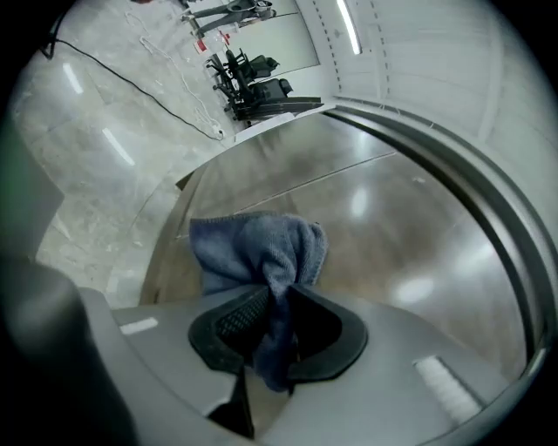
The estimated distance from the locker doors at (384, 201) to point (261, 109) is 286 cm.
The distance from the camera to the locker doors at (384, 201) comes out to 13 cm.
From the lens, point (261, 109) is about 205 cm away.
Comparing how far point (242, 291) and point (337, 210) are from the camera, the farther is point (337, 210).
